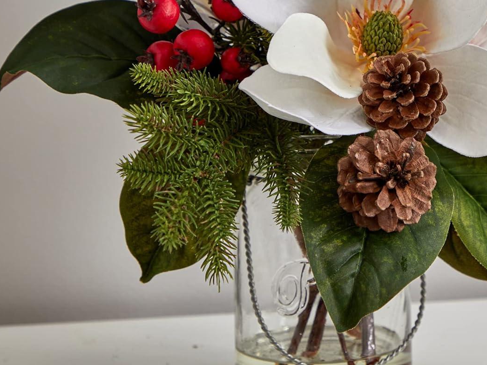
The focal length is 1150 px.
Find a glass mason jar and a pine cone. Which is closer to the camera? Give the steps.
Glass mason jar: at (307, 325), depth ≈ 67.3 cm
Pine cone: at (385, 181), depth ≈ 55.6 cm
Compare the depths: 55.6 < 67.3
Closer to the camera: pine cone
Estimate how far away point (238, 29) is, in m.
0.620
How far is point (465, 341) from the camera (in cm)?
78.2
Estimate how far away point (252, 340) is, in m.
0.685
